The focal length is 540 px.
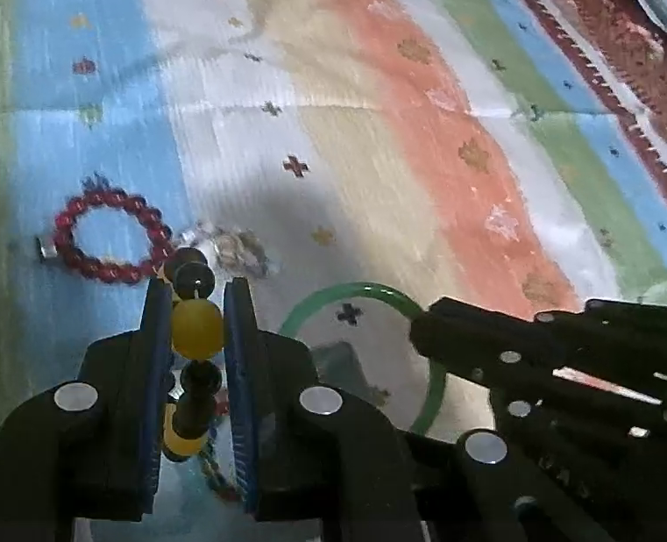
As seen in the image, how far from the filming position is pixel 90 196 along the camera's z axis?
1.041ft

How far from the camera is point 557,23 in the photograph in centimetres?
77.0

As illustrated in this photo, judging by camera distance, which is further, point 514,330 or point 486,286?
point 486,286

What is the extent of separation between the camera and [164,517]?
24.9 cm

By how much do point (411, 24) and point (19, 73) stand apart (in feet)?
1.380

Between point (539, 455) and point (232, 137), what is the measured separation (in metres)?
0.316

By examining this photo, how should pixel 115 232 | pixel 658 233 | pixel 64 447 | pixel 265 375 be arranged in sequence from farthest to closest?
pixel 658 233 > pixel 115 232 > pixel 265 375 > pixel 64 447

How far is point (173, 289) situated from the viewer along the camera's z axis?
0.384 feet

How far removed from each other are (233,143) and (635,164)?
543 mm

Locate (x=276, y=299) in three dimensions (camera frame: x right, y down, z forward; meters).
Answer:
(-0.035, 0.018, 0.339)

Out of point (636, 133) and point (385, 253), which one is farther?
point (636, 133)

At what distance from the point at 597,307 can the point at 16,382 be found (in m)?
0.280

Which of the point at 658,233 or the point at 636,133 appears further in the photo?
the point at 636,133

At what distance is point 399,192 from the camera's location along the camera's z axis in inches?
16.70

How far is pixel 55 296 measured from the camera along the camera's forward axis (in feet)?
0.917

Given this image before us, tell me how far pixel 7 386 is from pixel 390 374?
0.744 ft

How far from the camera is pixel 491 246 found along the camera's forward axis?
44.3 cm

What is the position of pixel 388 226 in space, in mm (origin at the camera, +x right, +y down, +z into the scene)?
(41, -32, 402)

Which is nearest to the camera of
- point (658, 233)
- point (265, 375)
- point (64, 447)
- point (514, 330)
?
point (64, 447)

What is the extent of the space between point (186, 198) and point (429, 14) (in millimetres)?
419

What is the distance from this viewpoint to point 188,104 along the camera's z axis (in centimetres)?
37.9

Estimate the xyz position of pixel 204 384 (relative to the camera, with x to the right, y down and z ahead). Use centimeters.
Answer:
(-2.7, 2.6, 11.6)

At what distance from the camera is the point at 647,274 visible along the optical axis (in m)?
0.521
